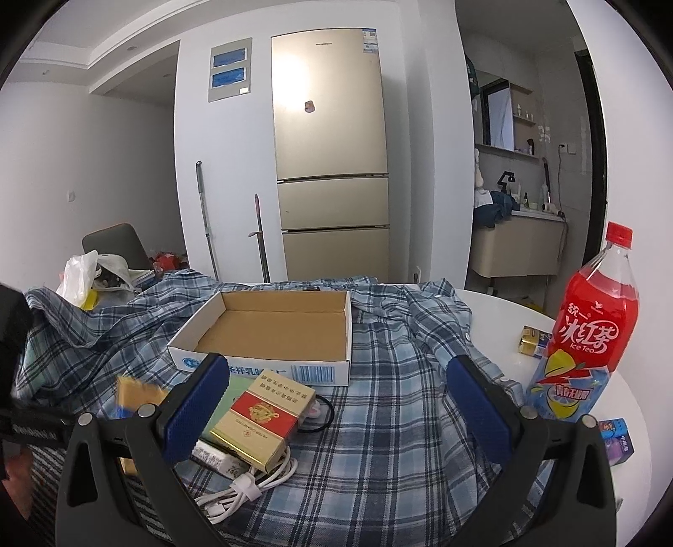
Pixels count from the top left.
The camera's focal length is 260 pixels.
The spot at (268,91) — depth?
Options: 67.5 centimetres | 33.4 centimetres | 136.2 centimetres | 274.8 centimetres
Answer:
136.2 centimetres
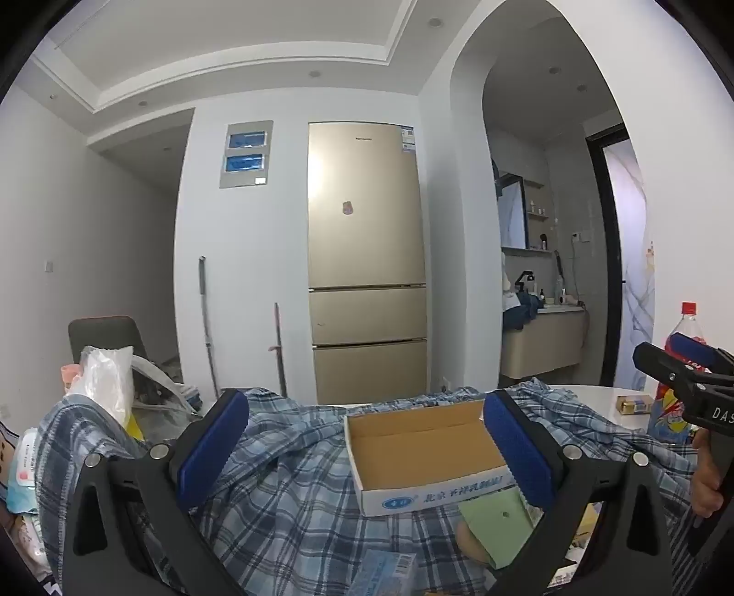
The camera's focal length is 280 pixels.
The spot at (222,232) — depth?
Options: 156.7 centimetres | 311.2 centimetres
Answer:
156.7 centimetres
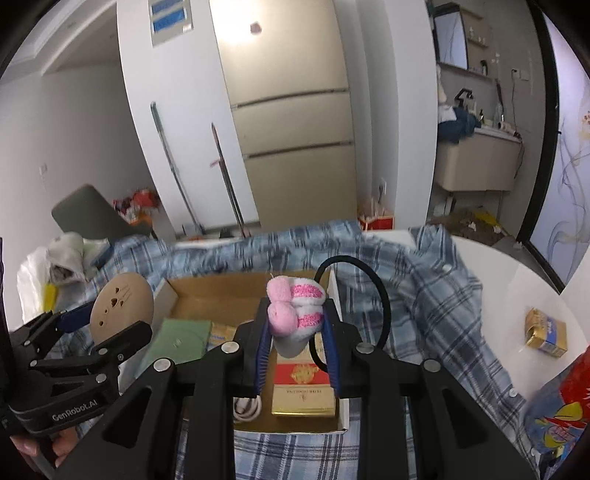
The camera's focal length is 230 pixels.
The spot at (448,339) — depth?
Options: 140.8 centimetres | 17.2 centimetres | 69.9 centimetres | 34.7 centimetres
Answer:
17.2 centimetres
